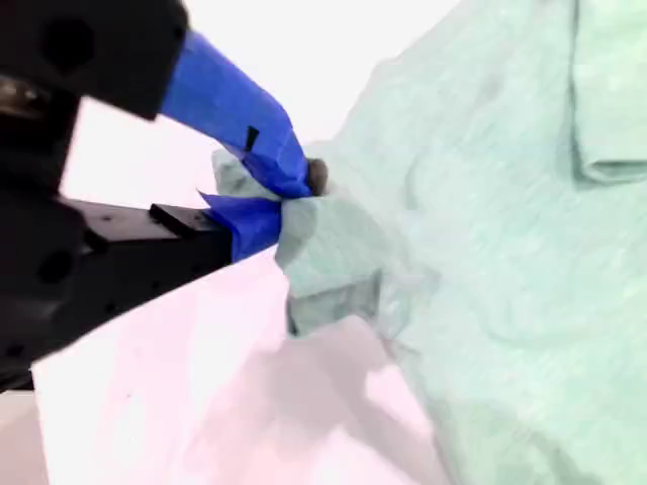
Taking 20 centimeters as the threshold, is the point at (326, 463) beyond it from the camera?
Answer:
No.
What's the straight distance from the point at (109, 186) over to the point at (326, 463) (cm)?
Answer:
Roughly 22.0 centimeters.
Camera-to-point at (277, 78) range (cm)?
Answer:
Roughly 21.4 centimeters.
